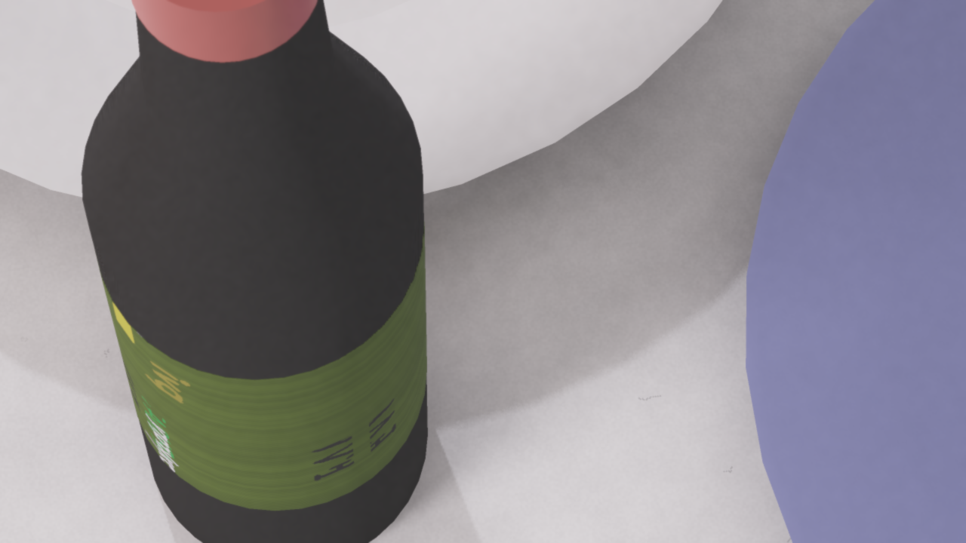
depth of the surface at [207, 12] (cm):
49
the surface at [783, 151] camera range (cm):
71
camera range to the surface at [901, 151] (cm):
72
